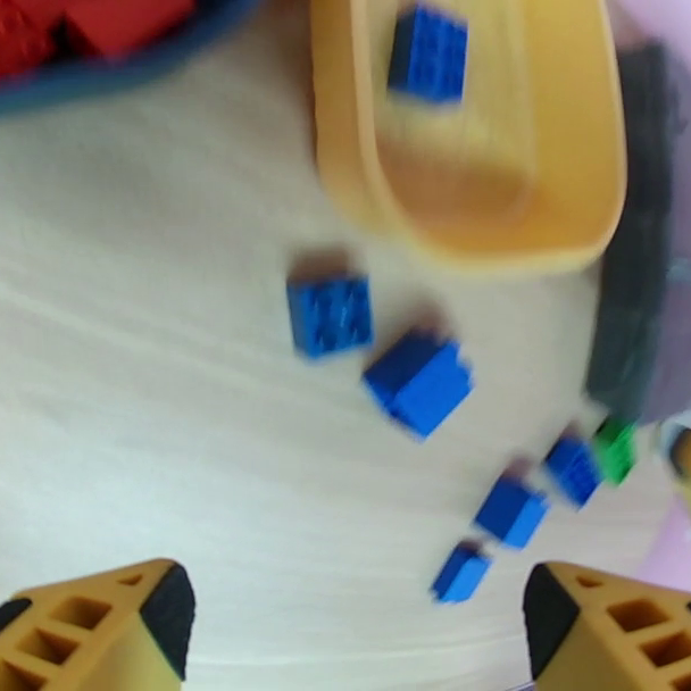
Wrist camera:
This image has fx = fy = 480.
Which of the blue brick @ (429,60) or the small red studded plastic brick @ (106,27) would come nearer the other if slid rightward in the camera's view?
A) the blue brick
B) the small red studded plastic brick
B
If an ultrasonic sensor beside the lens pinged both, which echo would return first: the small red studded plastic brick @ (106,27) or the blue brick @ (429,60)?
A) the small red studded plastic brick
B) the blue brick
A
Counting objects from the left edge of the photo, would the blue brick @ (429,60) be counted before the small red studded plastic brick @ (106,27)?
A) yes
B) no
B
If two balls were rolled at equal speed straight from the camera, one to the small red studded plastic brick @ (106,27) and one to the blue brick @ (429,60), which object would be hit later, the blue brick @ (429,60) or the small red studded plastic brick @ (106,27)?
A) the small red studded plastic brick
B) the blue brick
B
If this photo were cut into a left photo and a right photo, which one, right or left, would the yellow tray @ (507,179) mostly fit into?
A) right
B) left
A
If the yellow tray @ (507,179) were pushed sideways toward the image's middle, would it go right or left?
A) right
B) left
B
